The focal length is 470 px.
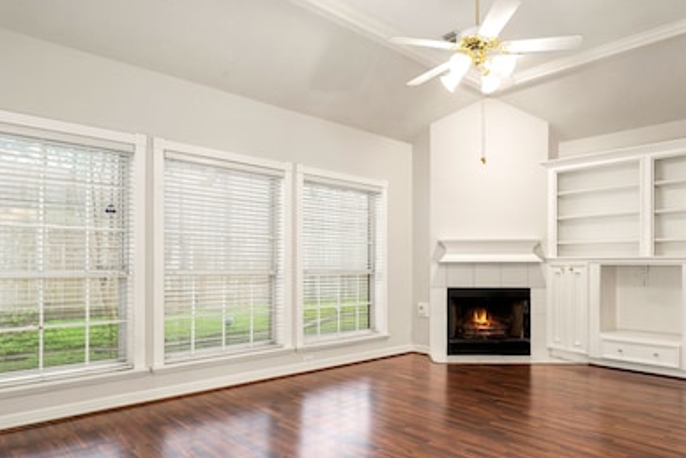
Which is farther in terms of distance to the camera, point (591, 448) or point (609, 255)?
point (609, 255)

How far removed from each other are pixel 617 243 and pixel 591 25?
7.96 ft

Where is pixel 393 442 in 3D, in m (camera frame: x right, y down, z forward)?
(0.33, 1.38, 2.90)

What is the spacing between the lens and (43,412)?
11.1 ft

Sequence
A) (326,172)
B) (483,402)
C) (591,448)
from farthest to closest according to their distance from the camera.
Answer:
1. (326,172)
2. (483,402)
3. (591,448)

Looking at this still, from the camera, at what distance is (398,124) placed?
5873 millimetres

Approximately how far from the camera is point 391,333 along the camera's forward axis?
592 cm

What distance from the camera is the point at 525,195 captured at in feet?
18.8

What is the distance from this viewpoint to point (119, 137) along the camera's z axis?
391 cm

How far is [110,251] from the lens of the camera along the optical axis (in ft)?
12.9

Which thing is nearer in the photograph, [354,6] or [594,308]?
[354,6]

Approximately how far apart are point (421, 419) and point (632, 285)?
3.58 m

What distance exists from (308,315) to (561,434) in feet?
9.77

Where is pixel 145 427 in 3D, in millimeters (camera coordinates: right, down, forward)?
(-1390, 1416, 3288)

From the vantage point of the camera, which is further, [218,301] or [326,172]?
[326,172]

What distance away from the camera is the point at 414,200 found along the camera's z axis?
6.23m

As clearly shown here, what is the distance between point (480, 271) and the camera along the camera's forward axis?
5.58 m

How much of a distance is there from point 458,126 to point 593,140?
5.55ft

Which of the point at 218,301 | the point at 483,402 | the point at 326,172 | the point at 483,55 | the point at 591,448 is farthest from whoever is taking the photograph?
the point at 326,172

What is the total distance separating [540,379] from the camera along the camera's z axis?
4.57 m

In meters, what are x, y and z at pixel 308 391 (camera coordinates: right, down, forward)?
(-0.30, 1.50, 4.19)

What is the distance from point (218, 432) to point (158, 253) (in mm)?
1643

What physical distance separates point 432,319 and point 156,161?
11.5ft
